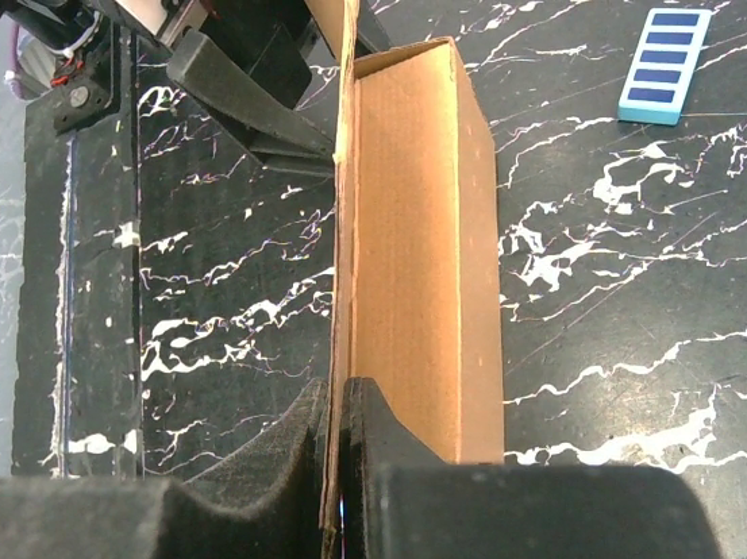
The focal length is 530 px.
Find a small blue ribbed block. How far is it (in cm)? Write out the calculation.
Location: (673, 34)
Edge pixels: (633, 55), (691, 73)
Size in pixels = √((691 − 633)² + (73 − 55)²) = 61 px
Actual size ≈ 3.0 cm
Distance from the camera = focal length × actual size ÷ size in pixels = 530 × 3.0 ÷ 61 = 26.1 cm
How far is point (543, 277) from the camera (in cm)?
27.9
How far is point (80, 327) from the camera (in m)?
0.405
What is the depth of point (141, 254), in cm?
39.4
